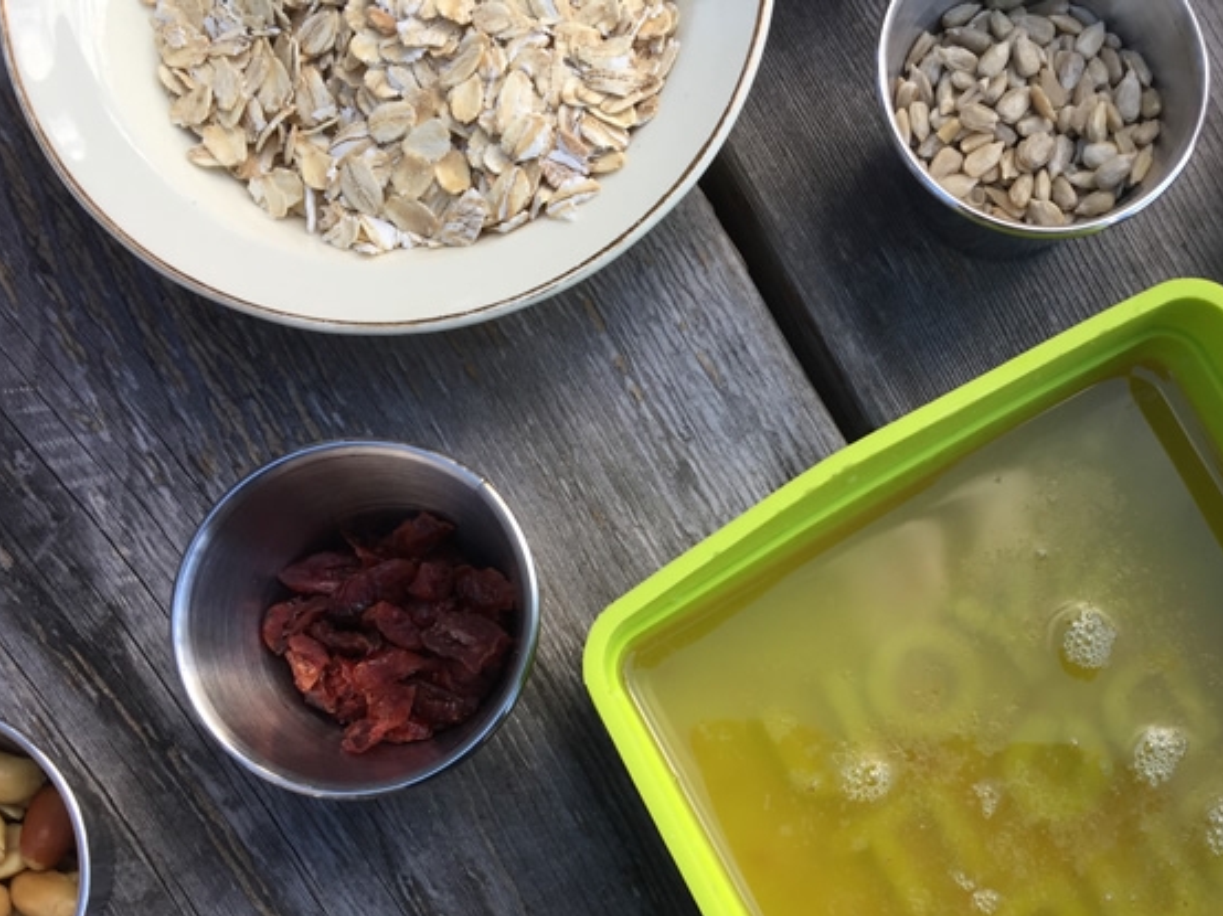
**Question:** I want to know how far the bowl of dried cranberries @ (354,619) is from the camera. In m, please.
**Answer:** 0.304

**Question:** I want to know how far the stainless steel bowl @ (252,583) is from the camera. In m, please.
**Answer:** 0.302

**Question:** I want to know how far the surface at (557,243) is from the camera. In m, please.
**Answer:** 0.292

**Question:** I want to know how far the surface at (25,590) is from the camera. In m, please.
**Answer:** 0.322

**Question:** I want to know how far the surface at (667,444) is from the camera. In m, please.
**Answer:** 0.324

